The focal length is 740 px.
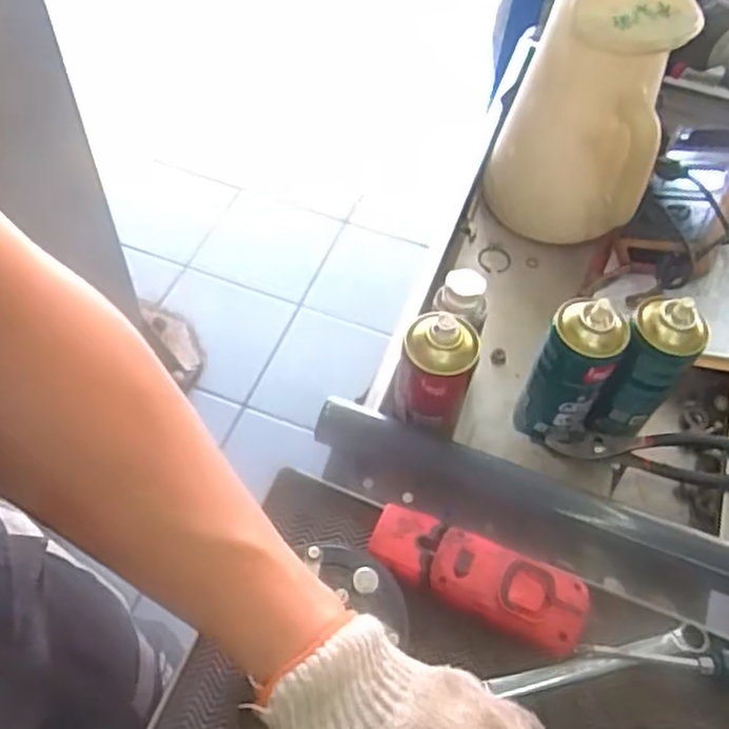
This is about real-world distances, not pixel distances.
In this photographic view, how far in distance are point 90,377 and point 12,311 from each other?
4.0 centimetres

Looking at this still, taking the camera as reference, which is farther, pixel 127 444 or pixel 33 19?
pixel 33 19

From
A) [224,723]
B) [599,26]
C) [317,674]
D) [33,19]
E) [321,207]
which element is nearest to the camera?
[317,674]

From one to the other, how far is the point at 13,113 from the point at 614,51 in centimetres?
74.0

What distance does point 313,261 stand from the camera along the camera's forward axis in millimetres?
2000

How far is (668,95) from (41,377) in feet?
3.137

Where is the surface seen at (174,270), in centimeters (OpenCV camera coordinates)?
(-45.6, -22.6, 176.5)

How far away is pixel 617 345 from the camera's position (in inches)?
23.81

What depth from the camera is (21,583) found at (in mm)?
437

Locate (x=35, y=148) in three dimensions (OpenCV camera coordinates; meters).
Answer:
(-0.443, -0.291, 0.992)

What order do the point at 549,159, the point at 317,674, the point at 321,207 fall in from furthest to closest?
the point at 321,207 > the point at 549,159 > the point at 317,674

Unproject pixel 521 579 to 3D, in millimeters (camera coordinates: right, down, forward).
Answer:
(114, 156, 535)

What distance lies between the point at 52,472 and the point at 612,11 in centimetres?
63.7

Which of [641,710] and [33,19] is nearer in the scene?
[641,710]

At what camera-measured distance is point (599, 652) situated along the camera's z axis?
52.9cm

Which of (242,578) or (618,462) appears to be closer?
(242,578)

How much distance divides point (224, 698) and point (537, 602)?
9.02 inches

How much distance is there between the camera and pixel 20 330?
0.301 m

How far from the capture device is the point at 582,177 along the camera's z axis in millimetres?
811

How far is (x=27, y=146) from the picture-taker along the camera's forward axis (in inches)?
38.87

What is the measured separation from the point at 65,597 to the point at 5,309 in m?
0.308

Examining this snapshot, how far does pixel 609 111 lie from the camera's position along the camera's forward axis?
2.450 ft

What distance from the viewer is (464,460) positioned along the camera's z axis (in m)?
0.651
